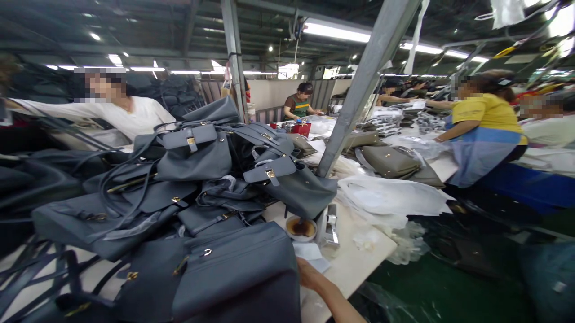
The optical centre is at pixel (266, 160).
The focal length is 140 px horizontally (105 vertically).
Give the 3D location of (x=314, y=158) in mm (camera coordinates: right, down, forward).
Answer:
(284, -14, 841)

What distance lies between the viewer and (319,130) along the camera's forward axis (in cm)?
153.4

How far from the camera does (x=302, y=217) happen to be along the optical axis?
54.9cm

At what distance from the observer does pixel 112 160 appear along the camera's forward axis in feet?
2.726

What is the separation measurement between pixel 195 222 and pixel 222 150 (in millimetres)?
333

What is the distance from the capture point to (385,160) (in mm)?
816

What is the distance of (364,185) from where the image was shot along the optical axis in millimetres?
755

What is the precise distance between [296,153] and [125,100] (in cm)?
132.5

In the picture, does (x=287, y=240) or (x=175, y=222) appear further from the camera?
(x=175, y=222)

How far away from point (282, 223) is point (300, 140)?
625 mm

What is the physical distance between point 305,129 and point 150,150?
105.1 centimetres

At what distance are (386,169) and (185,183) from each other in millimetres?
1057

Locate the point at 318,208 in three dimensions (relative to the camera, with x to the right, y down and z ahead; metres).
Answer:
(0.192, 0.239, 0.529)

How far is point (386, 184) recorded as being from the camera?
69.2 cm

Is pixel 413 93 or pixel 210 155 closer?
pixel 210 155

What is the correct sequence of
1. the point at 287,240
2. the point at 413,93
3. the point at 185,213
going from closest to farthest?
the point at 287,240, the point at 185,213, the point at 413,93

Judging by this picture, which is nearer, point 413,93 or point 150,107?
point 150,107

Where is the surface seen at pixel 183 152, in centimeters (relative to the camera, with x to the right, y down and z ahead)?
(-32.9, -3.8, 55.6)

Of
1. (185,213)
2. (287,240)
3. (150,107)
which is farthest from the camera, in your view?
(150,107)

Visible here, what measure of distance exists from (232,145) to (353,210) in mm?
645

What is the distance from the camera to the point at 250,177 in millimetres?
495

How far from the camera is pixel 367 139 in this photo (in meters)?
0.926

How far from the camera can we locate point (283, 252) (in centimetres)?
31.0
